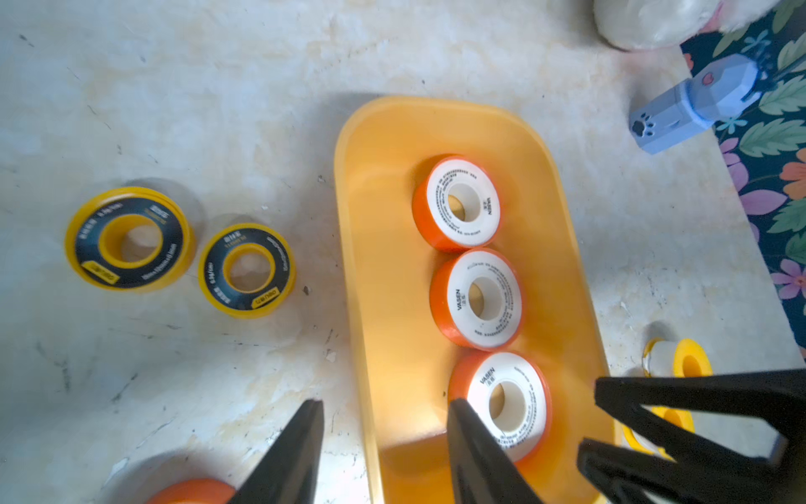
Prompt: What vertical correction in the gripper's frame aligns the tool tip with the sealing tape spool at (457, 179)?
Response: 0.036 m up

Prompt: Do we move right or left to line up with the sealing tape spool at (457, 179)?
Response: right

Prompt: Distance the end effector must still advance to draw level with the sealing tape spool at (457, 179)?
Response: 0.159 m

